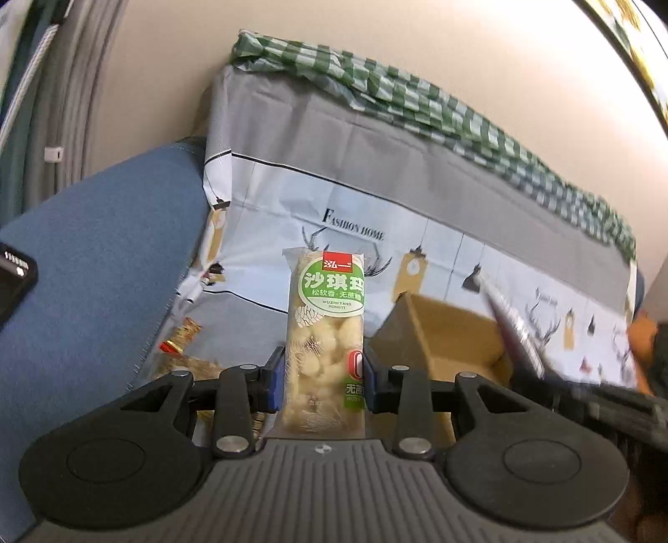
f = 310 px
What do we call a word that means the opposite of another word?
A word with the opposite meaning is called an antonym.
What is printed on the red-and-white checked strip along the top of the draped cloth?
The checked strip is green and white, not red and white, and only the check pattern is visible on it.
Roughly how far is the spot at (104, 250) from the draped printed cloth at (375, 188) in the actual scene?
roughly 20.2 in
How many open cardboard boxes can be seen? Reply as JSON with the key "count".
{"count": 1}
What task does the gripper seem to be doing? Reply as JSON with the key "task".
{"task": "holding or picking up a packaged snack"}
